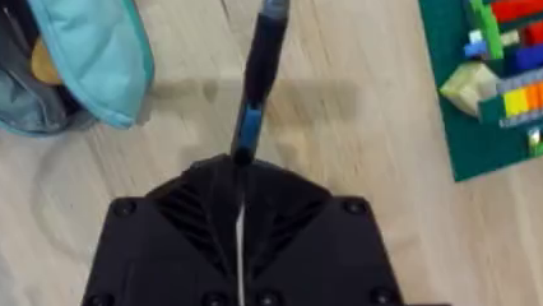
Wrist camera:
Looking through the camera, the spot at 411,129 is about 39.6 cm away.
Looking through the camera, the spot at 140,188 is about 36.1 cm away.
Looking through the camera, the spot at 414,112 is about 39.3 cm away.
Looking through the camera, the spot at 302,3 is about 35.8 cm away.
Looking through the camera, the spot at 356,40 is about 37.2 cm away.
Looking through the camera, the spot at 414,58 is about 38.4 cm away.
